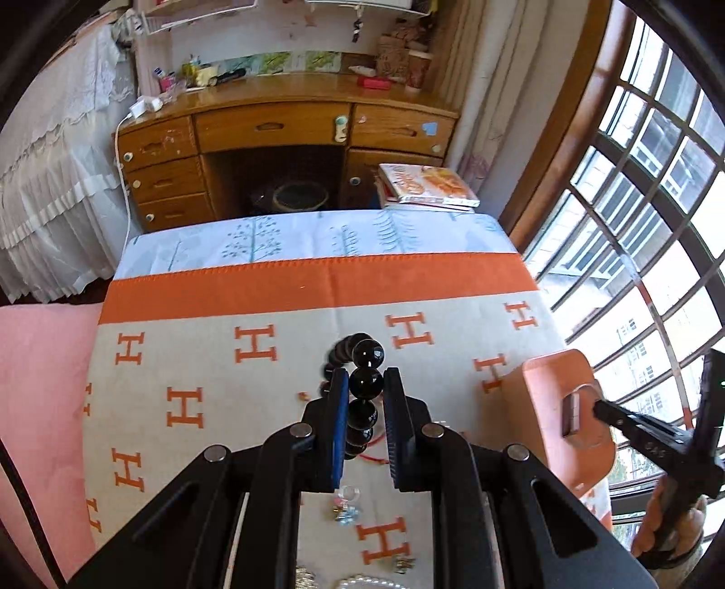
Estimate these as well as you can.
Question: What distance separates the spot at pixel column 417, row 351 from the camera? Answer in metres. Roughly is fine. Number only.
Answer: 0.30

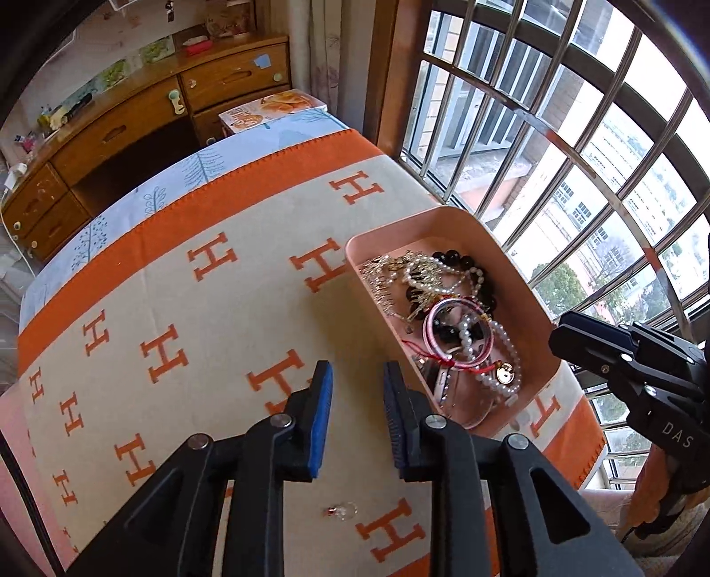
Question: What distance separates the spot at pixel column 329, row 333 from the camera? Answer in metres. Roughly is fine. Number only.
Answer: 0.22

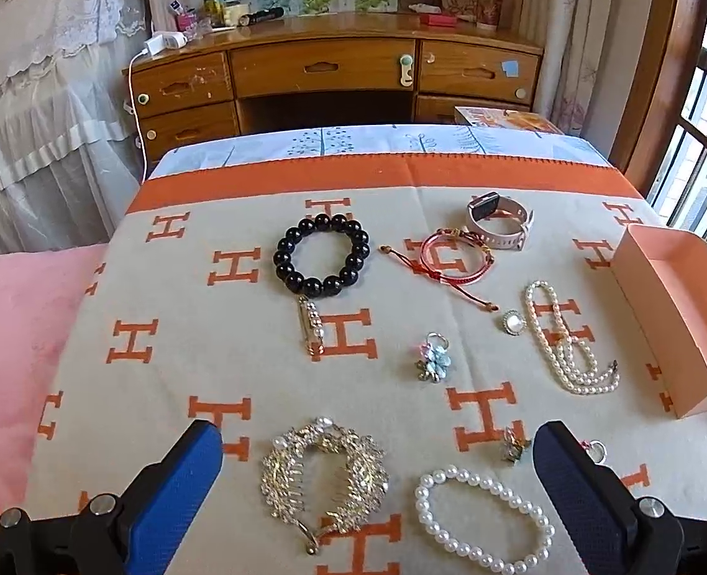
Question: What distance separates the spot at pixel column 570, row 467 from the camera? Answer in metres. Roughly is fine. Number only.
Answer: 0.08

